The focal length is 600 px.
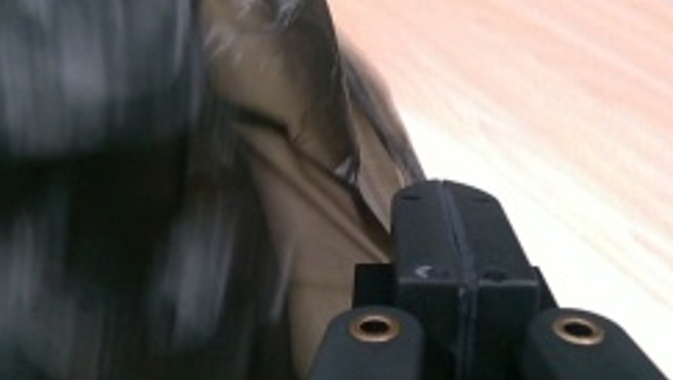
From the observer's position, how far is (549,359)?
0.065 metres

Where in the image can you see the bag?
(1, 131)

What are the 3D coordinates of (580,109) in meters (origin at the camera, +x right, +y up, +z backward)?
(0.138, 0.045, -0.330)

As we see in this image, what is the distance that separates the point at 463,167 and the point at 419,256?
0.762 ft

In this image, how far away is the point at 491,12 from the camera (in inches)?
15.44

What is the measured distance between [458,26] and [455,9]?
0.72 inches

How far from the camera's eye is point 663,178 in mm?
294

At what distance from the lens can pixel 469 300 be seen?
79 millimetres

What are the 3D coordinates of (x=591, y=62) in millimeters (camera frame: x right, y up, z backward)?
(154, 77, -352)

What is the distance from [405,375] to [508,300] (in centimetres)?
2.2

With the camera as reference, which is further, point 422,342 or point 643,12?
point 643,12

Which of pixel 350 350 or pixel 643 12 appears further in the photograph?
pixel 643 12

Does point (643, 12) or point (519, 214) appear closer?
point (519, 214)

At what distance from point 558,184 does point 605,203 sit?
25 mm

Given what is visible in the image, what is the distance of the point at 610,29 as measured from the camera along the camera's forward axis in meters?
0.370

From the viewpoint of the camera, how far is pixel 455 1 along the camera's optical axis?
40.3cm

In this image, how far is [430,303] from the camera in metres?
0.080

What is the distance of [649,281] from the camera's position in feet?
0.854
